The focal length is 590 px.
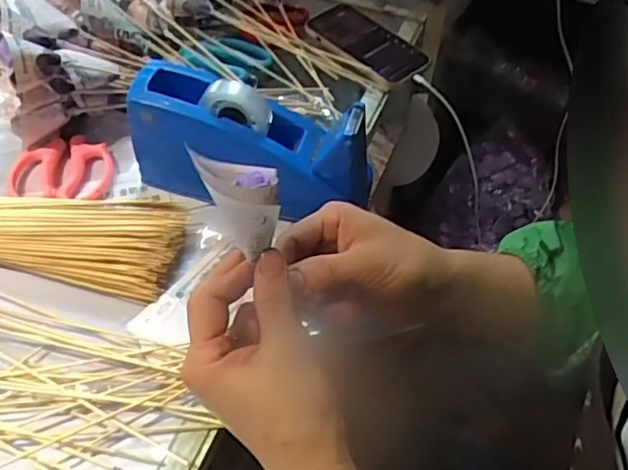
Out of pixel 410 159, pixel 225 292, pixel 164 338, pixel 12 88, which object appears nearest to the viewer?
pixel 225 292

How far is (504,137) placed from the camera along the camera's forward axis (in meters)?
0.951

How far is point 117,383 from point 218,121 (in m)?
0.220

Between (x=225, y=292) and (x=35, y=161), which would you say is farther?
(x=35, y=161)

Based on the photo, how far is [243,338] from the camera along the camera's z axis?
0.335m

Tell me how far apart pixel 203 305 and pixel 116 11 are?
0.393 metres

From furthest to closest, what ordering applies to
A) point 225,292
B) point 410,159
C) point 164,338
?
1. point 410,159
2. point 164,338
3. point 225,292

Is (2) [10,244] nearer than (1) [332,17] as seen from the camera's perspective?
Yes

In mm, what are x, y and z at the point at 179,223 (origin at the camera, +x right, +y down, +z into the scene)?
(-118, -10, 518)

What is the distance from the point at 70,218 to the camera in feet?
1.623

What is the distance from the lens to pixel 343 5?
0.731 m

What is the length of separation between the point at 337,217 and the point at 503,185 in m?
0.717

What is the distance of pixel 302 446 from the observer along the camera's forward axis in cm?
28.3

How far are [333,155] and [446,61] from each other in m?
0.624

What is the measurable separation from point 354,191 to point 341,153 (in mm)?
51

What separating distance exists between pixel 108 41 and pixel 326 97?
222mm

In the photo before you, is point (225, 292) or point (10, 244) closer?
point (225, 292)

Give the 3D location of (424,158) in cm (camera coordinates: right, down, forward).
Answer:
(17.6, -12.3, 95.1)

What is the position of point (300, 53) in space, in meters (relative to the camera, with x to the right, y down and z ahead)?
(-0.015, -0.201, 0.656)

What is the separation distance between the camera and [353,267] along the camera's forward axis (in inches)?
13.23

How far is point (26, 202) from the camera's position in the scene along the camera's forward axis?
502 millimetres

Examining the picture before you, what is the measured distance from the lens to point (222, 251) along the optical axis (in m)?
0.514

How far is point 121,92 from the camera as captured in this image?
0.573 metres
